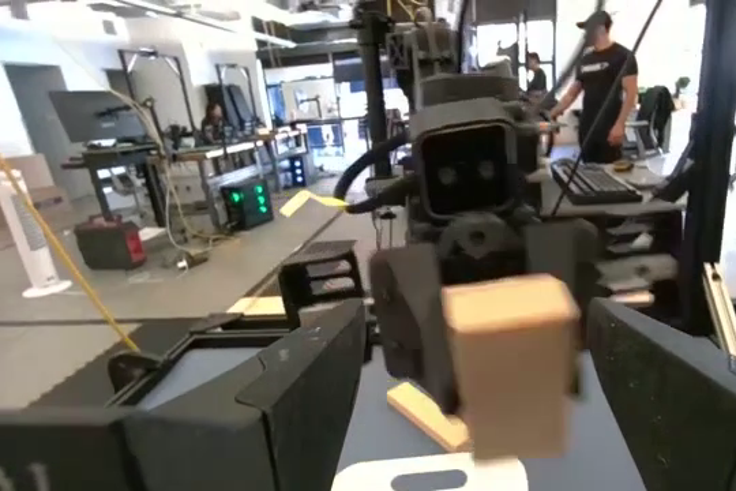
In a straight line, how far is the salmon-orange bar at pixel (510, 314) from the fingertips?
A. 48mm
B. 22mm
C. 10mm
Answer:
C
